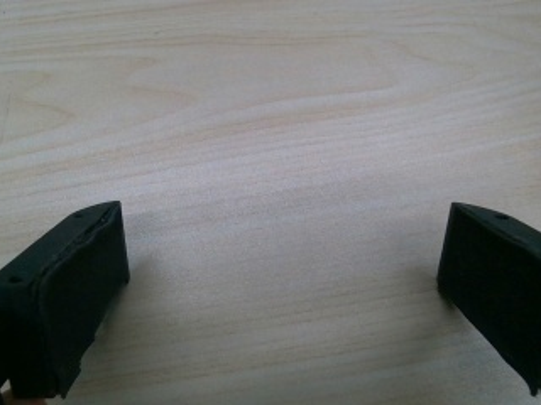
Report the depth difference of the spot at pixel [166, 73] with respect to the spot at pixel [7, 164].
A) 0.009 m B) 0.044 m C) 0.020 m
C
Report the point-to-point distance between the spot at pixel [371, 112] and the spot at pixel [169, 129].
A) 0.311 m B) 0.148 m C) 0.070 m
C
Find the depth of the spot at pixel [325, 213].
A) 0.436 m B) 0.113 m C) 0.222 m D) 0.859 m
B
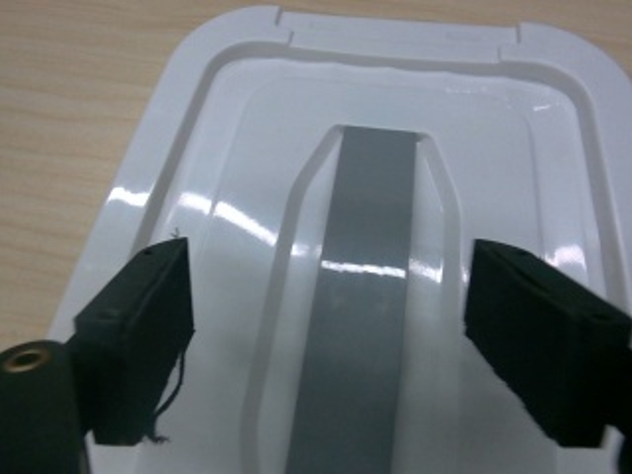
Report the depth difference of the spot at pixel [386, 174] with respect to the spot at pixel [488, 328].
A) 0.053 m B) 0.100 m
A
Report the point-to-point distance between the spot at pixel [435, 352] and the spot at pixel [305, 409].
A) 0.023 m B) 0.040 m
B
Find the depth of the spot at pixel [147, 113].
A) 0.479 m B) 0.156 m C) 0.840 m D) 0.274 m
B
